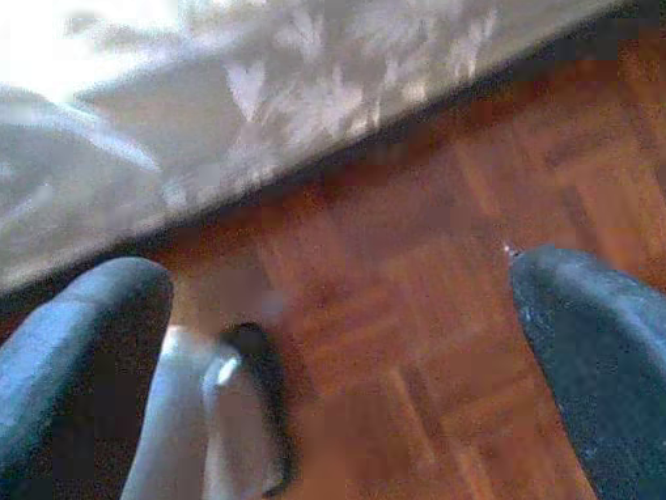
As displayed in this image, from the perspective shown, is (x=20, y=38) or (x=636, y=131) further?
(x=636, y=131)

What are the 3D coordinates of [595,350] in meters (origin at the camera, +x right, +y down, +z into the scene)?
(0.036, 0.014, 0.073)

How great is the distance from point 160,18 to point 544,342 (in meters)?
0.239

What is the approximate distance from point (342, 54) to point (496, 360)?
1.601ft

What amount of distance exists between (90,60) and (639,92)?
68.1cm

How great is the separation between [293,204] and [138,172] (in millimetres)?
360

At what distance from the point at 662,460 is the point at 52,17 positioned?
0.283m

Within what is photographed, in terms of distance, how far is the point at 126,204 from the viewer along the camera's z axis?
1.174 ft

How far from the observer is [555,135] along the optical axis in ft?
2.228

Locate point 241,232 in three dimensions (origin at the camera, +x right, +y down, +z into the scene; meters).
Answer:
(-0.117, -0.023, 0.683)

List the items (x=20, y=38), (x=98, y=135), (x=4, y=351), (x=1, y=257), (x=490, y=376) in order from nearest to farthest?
(x=4, y=351) → (x=20, y=38) → (x=98, y=135) → (x=1, y=257) → (x=490, y=376)

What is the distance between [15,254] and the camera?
36.0 centimetres

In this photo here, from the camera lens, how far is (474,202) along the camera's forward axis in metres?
0.678

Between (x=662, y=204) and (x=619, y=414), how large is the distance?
2.401 feet

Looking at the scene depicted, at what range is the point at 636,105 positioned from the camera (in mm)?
682

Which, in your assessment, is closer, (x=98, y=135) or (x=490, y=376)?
(x=98, y=135)

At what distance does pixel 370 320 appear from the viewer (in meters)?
0.677

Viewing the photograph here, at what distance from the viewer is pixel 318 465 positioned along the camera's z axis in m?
0.679

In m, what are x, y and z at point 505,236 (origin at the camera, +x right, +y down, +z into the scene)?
(0.222, -0.018, 0.678)

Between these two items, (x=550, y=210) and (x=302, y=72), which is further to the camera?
(x=550, y=210)

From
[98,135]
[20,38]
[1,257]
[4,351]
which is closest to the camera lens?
[4,351]

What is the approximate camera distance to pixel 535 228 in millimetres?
679

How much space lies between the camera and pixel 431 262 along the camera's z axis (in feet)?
2.220
